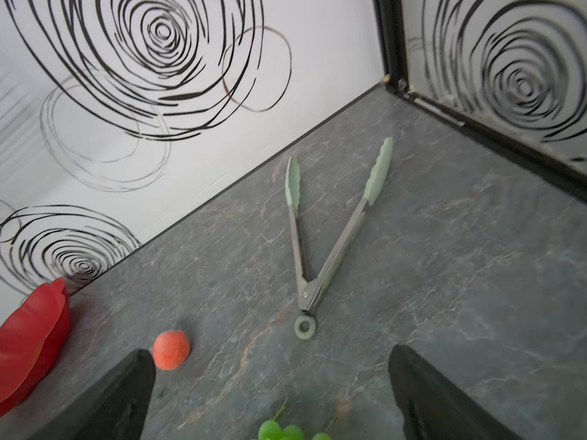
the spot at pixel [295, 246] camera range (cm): 30.5
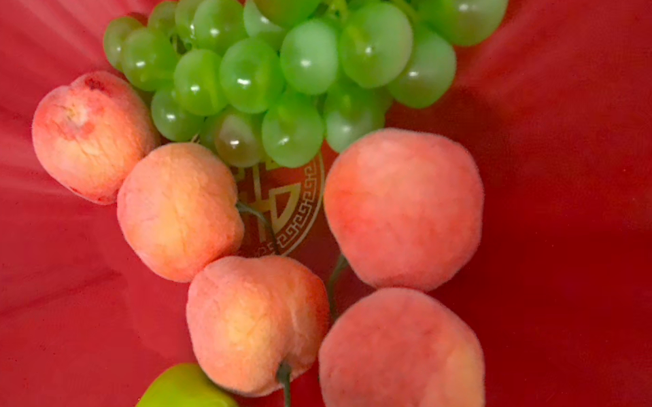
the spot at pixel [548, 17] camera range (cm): 13.5
